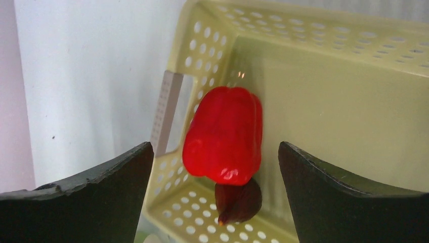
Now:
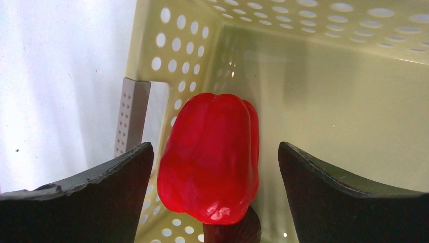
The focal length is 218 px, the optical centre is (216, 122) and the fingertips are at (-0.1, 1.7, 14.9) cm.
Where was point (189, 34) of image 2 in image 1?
[212, 41]
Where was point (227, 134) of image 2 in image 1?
[239, 115]
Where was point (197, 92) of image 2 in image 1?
[215, 86]
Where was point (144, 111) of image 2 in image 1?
[177, 96]
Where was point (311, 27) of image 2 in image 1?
[304, 39]
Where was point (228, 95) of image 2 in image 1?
[239, 88]
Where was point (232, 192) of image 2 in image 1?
[240, 159]
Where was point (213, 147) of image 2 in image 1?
[227, 125]
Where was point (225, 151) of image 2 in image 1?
[236, 127]
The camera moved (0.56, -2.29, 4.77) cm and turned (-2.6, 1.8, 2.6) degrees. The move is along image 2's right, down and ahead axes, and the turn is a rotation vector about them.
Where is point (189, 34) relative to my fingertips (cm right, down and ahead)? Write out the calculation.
Same point in image 1: (212, 41)
Lens distortion: small
Without the rotation = (212, 41) rotated by (2.6, -1.8, -2.6) degrees = (201, 30)
Parallax in x = 201 - 189 = 12 px
Pixels from centre = 201 - 216 = -15 px
Depth = (focal length × move right - pixels from centre × move ahead) / parallax = (218 × 0.56 - (-15) × 4.77) / 12 = (122.08 - (-71.55)) / 12 = 193.63 / 12 = 16.1 cm
Right of the camera = (x - centre x) × depth / focal length = (189 - 216) × 16.1 / 218 = -2.0 cm
Down from the camera = (y - centre y) × depth / focal length = (34 - 122) × 16.1 / 218 = -6.5 cm
From the fingertips = (right, down, depth) - fingertips = (-2.0, -6.5, 16.1) - (-0.1, 1.7, 14.9) = (-1.9, -8.2, 1.2) cm
Between the fingers? no
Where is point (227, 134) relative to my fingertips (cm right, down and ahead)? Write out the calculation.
Same point in image 1: (239, 115)
Lens distortion: small
Without the rotation = (239, 115) rotated by (2.6, -1.8, -2.6) degrees = (232, 104)
Parallax in y = 104 - 134 = -30 px
Pixels from centre = 104 - 122 = -18 px
Depth = (focal length × move down - pixels from centre × move ahead) / parallax = (218 × (-2.29) - (-18) × 4.77) / (-30) = (-499.22 - (-85.86)) / (-30) = -413.36 / (-30) = 13.8 cm
Right of the camera = (x - centre x) × depth / focal length = (227 - 216) × 13.8 / 218 = 0.7 cm
Down from the camera = (y - centre y) × depth / focal length = (134 - 122) × 13.8 / 218 = 0.8 cm
From the fingertips = (right, down, depth) - fingertips = (0.7, 0.8, 13.8) - (-0.1, 1.7, 14.9) = (0.8, -0.9, -1.1) cm
Between the fingers? maybe
